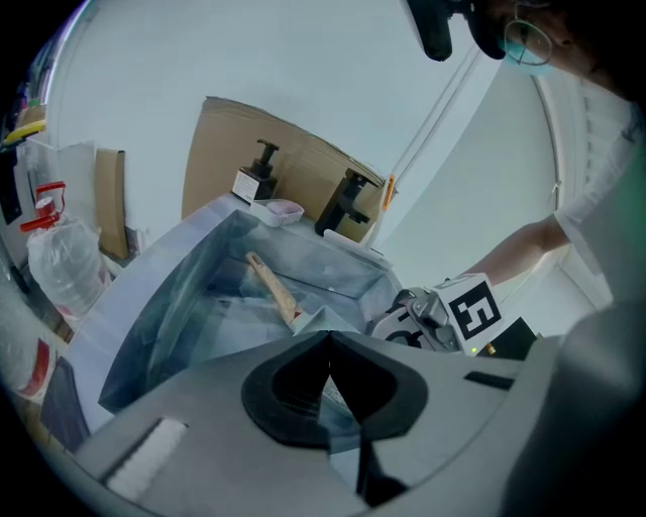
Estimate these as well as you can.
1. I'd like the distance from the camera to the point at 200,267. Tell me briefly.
It's roughly 0.198 m from the lens.
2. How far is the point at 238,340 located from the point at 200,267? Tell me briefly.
They're about 0.135 m apart.
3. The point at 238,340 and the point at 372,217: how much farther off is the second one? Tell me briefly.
Looks like 0.240 m.
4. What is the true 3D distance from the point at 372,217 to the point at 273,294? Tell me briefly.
Best guess: 0.361 m.
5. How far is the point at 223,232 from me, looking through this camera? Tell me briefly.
It's roughly 0.255 m from the lens.
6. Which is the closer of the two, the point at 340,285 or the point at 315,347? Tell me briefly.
The point at 315,347 is in front.
